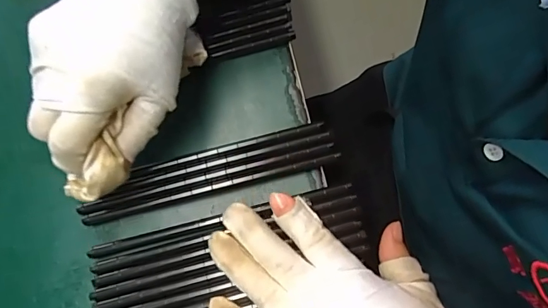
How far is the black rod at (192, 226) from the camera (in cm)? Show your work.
Opposite edges: (88, 255), (347, 190)
True span ≈ 17.2 cm
Span in pixels = √((347 - 88)² + (255 - 190)²) = 267 px
Focal length ≈ 430 px
Distance = focal length × true span / span in pixels = 430 × 17.2 / 267 = 27.7 cm
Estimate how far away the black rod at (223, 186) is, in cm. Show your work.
Opposite edges: (84, 222), (340, 155)
True span ≈ 17.5 cm
Span in pixels = √((340 - 84)² + (222 - 155)²) = 265 px
Distance = focal length × true span / span in pixels = 430 × 17.5 / 265 = 28.4 cm
